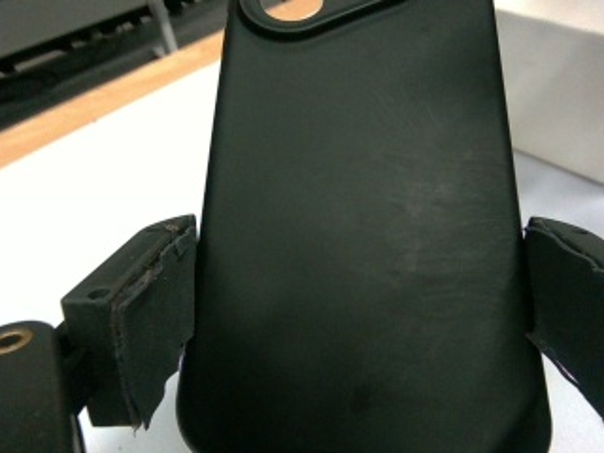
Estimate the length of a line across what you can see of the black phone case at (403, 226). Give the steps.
Real span ~ 6.7 cm
Opposite edges: (202, 226), (520, 226)
Span in the image = 520 - 202 = 318 px
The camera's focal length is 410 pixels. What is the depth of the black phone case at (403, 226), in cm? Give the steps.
Distance = focal length * real span / span in the image = 410 * 6.7 / 318 = 8.6 cm
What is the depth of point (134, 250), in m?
0.077
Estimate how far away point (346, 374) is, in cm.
8.1
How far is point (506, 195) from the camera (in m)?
0.088
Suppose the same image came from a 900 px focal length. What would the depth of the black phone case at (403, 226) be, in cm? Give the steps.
Distance = focal length * real span / span in the image = 900 * 6.7 / 318 = 19.0 cm
